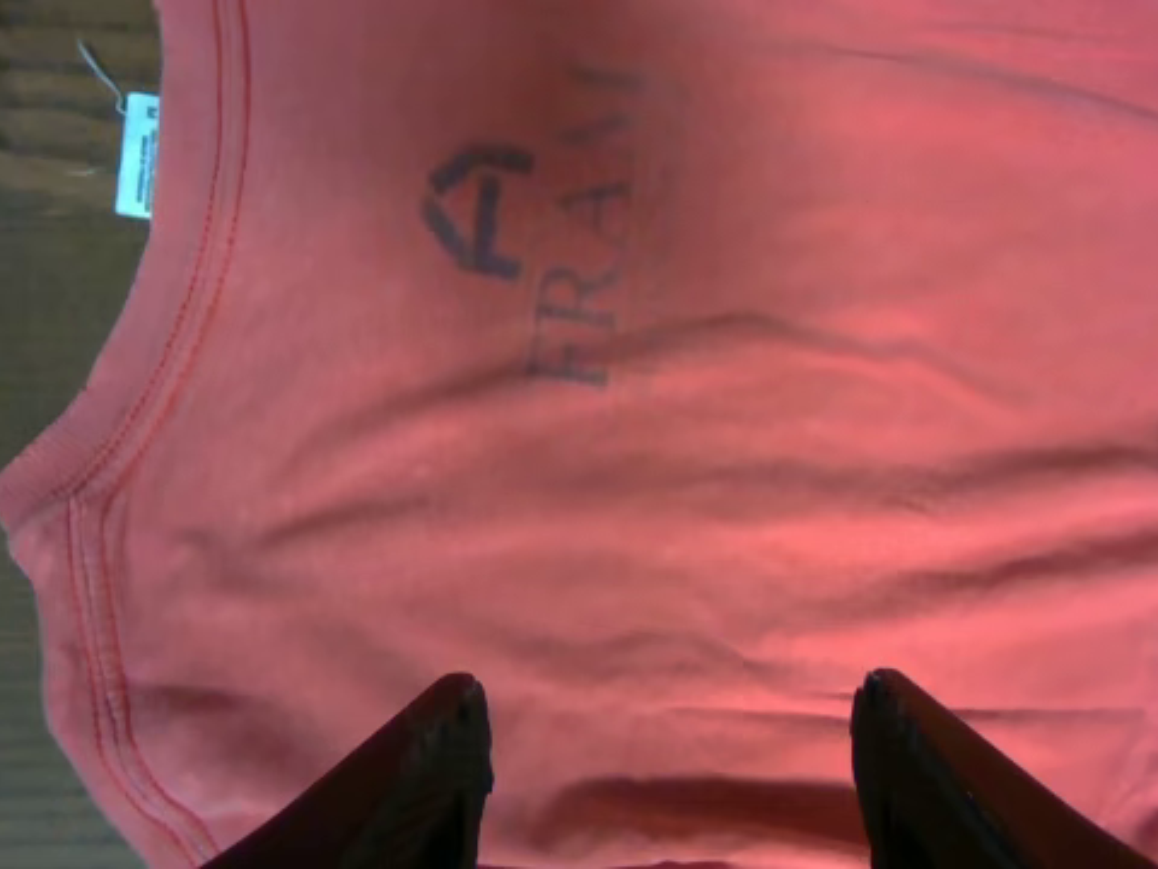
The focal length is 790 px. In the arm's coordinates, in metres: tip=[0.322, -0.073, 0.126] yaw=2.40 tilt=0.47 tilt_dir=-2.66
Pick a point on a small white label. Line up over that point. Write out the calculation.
Small white label: pixel (143, 107)
Where the gripper would land: (588, 545)
Offset right in the picture ≈ -0.119 m
Offset up in the picture ≈ 0.119 m
Picture right, in the arm's axes = (cos(yaw), sin(yaw)) = (cos(2.40), sin(2.40)) = (-0.737, 0.675)
Picture up, in the arm's axes = (-sin(yaw), cos(yaw)) = (-0.675, -0.737)
Move = offset right × picture right + offset up × picture up = -0.119 × (-0.737, 0.675) + 0.119 × (-0.675, -0.737) = (0.007, -0.168) m
Target = tip + move = (0.322, -0.073) + (0.007, -0.168) = (0.329, -0.241) m
Length of the move = √(0.007² + (-0.168)²) = 0.168 m
Lined up to begin with (within 0.02 m)? 0.168 ≥ 0.02, so no
